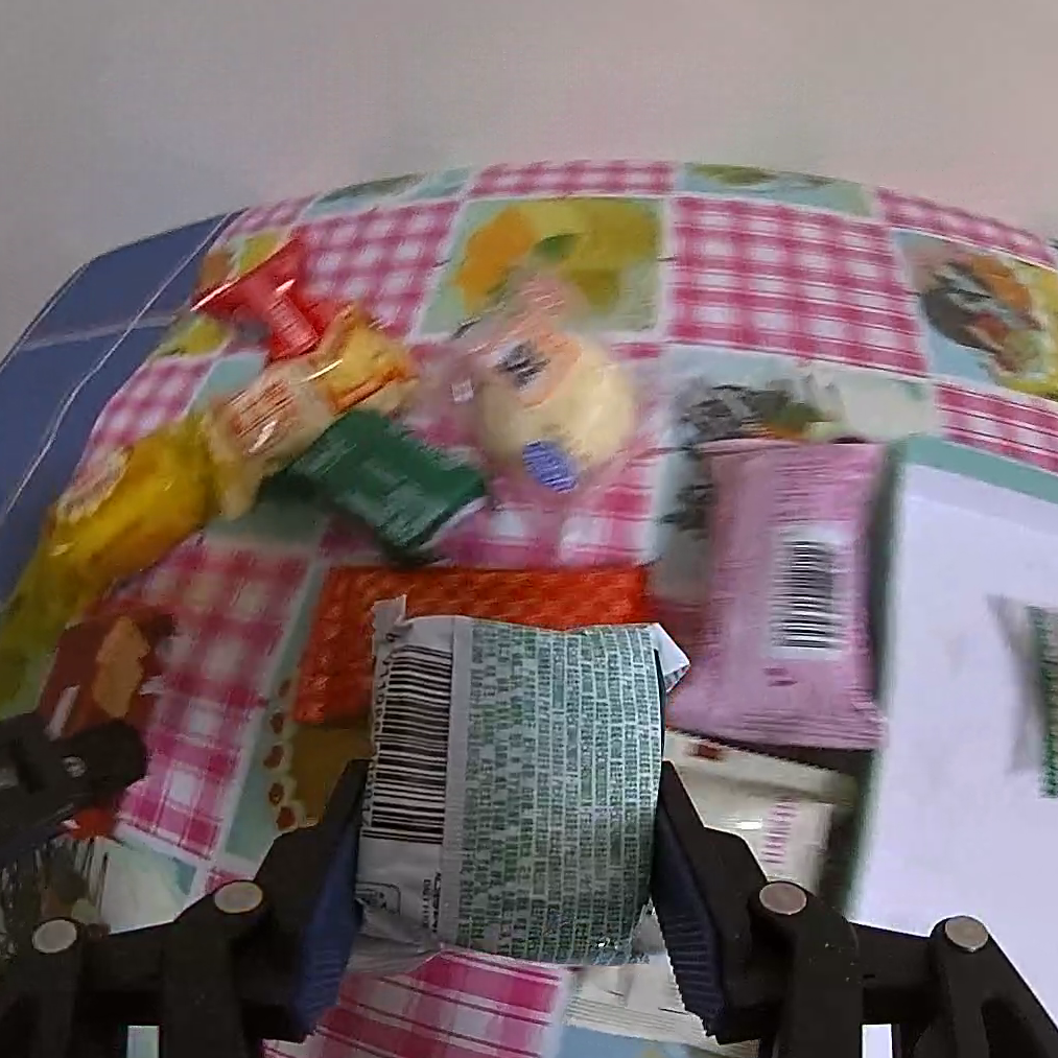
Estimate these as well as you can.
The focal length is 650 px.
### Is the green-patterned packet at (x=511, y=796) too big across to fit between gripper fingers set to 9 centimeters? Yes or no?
no

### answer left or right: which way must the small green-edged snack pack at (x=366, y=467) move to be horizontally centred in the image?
right

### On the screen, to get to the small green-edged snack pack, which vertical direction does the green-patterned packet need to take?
up

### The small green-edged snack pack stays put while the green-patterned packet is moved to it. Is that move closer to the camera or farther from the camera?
farther

